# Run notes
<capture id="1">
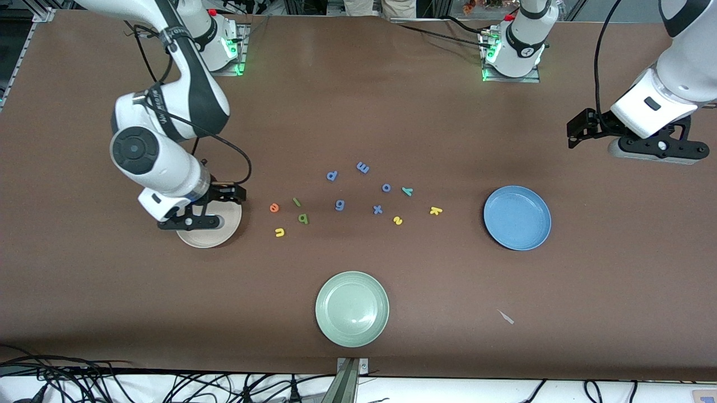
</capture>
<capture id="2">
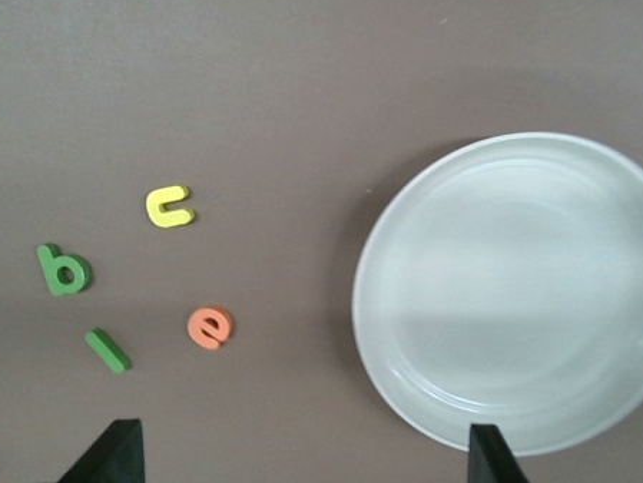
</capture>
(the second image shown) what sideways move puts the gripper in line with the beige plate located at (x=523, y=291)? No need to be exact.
Right 121 mm.

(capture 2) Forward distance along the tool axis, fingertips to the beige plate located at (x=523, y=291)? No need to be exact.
178 mm.

